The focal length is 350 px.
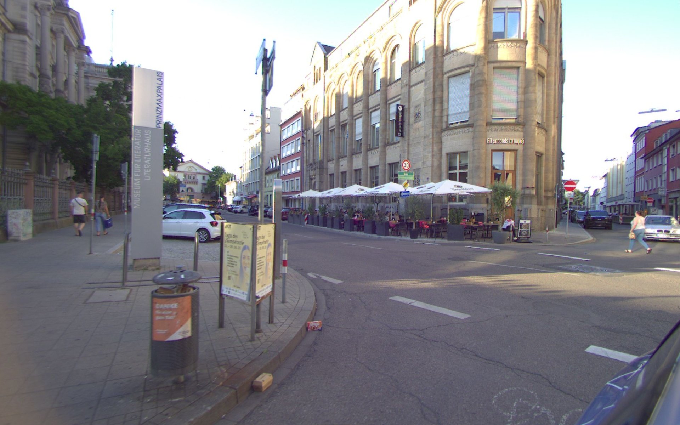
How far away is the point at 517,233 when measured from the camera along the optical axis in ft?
60.7

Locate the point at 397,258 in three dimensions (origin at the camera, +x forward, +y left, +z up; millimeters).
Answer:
(10387, -1820, -1422)

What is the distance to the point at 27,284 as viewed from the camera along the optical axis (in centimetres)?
587

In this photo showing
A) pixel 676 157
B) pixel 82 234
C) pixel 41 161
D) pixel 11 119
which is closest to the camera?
pixel 82 234

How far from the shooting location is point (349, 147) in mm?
39132

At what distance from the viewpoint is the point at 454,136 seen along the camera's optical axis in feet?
83.1

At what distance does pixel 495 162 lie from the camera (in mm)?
24993

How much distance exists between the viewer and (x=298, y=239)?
1662cm

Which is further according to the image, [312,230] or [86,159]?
[86,159]

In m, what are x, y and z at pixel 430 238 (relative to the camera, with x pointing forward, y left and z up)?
(17.81, -4.79, -1.47)

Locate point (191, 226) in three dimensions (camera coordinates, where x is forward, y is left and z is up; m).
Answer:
(15.88, 6.53, -0.78)

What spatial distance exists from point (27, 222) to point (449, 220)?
18.3 m

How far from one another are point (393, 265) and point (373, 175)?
27.5 meters

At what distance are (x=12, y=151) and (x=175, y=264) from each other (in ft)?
88.2

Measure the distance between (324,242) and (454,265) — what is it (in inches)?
275

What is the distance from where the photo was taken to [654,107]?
2226 cm

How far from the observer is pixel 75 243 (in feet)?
37.0

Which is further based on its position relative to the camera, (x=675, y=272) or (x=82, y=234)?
(x=82, y=234)

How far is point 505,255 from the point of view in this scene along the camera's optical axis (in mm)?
10589

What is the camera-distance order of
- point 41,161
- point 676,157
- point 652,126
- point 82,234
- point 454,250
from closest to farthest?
point 454,250 → point 82,234 → point 41,161 → point 676,157 → point 652,126

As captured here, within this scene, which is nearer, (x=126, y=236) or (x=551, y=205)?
(x=126, y=236)

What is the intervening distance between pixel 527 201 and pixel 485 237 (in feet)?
25.0

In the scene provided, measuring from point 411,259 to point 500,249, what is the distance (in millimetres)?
4024
